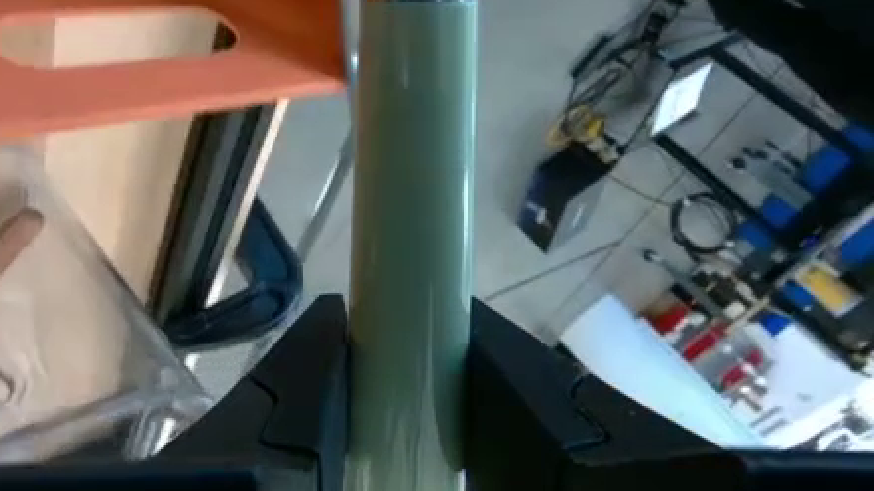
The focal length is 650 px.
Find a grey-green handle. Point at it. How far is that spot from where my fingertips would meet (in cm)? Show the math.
Where the fingertips would meet: at (410, 330), depth ≈ 10.9 cm
Grey-green handle: at (409, 224), depth ≈ 8.3 cm
Ahead = object depth − fingertip depth = 8.3 − 10.9 = -2.6 cm
Right of the fingertips ≈ -0.3 cm
Down from the fingertips ≈ -1.8 cm
Distance = √(ahead² + right² + down²) = √((-2.6)² + (-0.3)² + (-1.8)²) = 3.2 cm
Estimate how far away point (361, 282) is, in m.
0.086
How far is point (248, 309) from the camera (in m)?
0.313
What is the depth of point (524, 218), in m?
3.309
